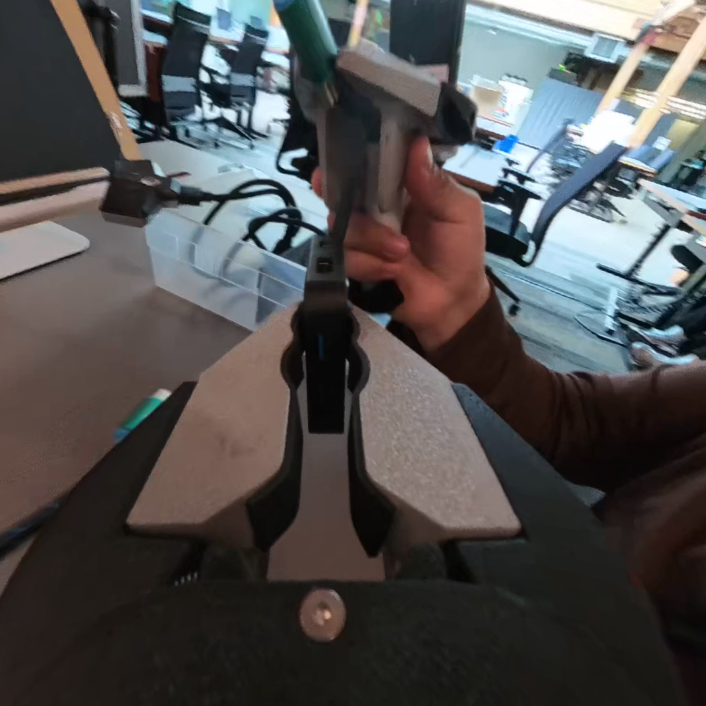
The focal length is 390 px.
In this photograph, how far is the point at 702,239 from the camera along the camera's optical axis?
230.8cm

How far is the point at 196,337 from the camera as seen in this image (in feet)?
1.261

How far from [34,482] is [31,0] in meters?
0.432

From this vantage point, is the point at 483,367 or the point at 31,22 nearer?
the point at 483,367

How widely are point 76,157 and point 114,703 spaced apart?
1.517 ft

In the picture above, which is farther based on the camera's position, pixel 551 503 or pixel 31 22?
pixel 31 22

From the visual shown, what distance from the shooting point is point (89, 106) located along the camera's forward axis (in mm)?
372

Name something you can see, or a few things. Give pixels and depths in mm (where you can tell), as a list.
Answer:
- slim black switch [322, 382]: 131 mm
- clear plastic bin [224, 267]
- black power plug [134, 192]: 334 mm

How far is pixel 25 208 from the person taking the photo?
309 mm

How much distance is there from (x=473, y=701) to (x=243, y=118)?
521.1cm

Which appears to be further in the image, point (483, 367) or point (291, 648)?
point (483, 367)

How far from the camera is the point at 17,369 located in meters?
0.294

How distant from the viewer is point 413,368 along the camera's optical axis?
102mm

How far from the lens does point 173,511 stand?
0.212ft

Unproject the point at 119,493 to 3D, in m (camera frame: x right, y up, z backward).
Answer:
(-0.042, -0.025, -0.067)

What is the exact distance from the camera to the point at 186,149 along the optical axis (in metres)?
0.846

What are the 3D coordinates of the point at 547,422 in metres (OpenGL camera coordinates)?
(0.176, -0.062, -0.370)

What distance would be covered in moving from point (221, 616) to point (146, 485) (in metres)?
0.030
